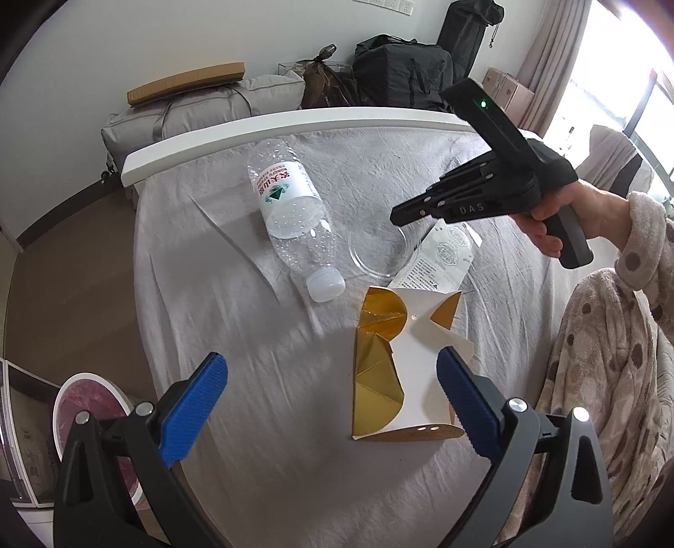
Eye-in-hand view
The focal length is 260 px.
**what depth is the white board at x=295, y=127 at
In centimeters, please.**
I'd say 36.8 cm.

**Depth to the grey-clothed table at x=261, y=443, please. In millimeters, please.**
Close to 175 mm.

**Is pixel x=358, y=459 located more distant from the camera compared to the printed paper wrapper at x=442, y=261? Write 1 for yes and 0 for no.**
0

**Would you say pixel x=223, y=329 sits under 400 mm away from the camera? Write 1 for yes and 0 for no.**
1

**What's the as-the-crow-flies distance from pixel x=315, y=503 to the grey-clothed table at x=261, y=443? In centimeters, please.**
Roughly 6.9 cm.

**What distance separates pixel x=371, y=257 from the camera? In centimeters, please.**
That's 28.4 cm.

